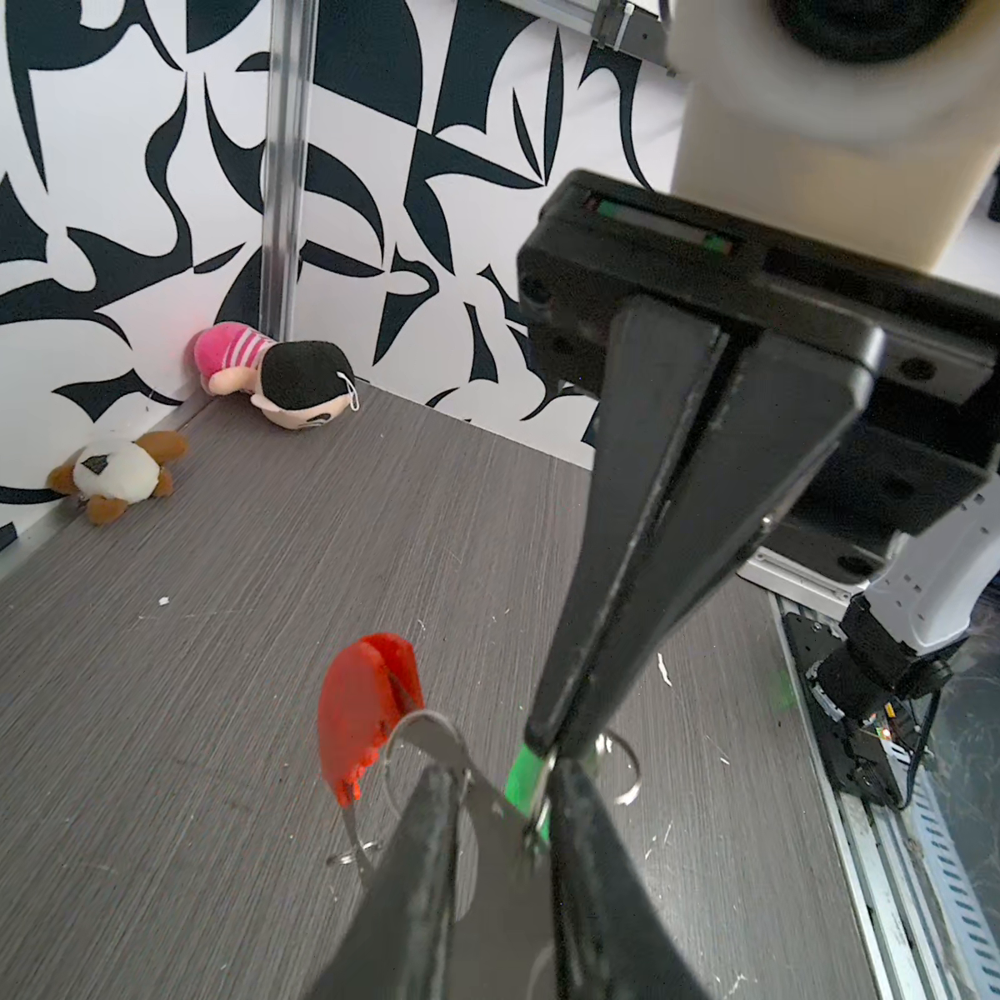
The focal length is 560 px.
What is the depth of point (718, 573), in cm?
9.6
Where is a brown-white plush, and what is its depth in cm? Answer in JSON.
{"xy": [116, 473], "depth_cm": 49.0}
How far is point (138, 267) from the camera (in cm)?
52.9
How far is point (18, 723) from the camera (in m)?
0.363
